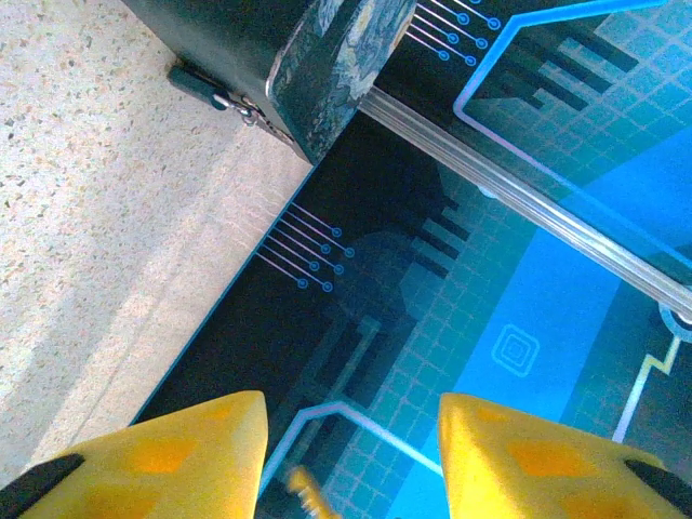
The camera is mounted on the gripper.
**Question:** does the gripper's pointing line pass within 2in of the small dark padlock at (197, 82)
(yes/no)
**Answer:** no

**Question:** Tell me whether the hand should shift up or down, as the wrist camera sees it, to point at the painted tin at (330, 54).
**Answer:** up

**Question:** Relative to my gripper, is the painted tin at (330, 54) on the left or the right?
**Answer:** left

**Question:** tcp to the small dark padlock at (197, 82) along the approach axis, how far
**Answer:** ~6.4in

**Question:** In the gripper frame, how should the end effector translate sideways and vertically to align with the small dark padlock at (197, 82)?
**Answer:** 3.2in left, 2.2in up

